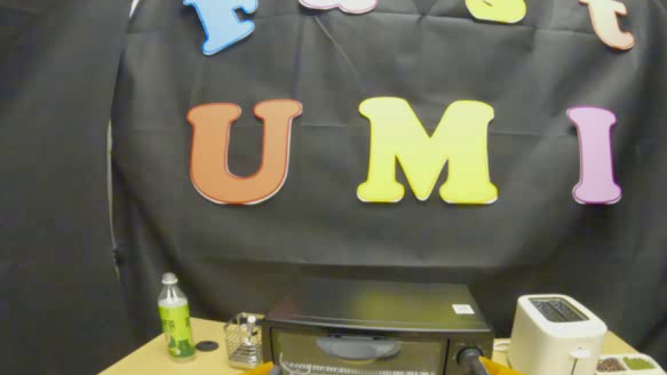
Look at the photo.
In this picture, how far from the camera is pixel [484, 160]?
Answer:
~876 mm
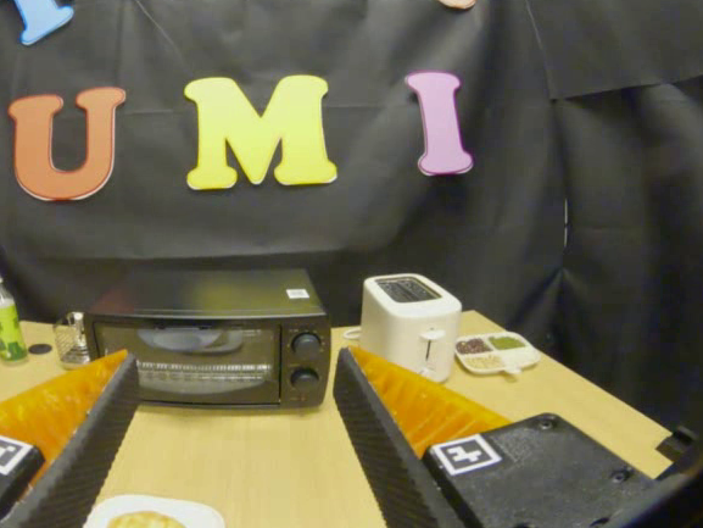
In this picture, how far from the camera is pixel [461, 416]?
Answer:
~106 mm
